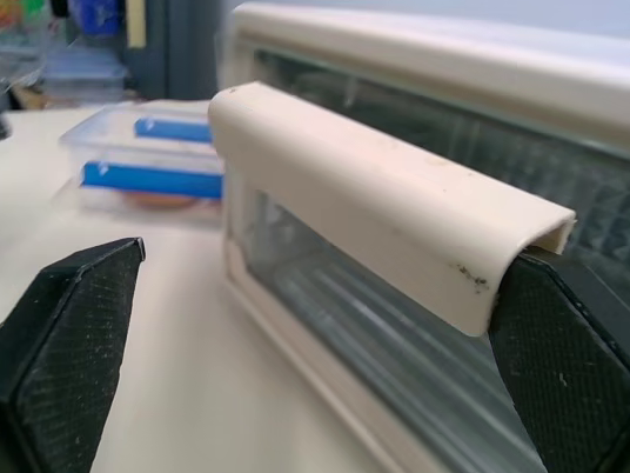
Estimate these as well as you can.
Which is nearest the camera out of the handle at pixel x=375, y=199 and pixel x=460, y=462?
That would be the handle at pixel x=375, y=199.
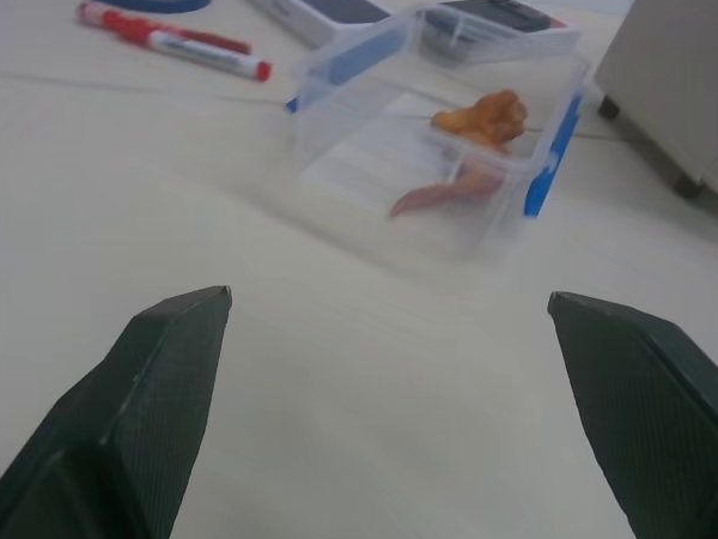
Which is nearest the camera out of pixel x=279, y=235 and pixel x=603, y=442?
That would be pixel x=603, y=442.
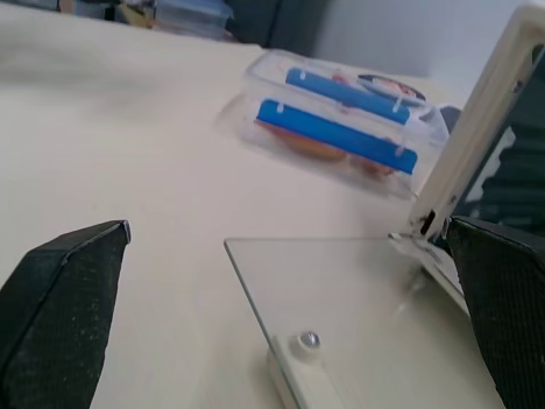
Which is nearest the camera out of the container at pixel x=341, y=126 and pixel x=168, y=385?
That would be pixel x=168, y=385.
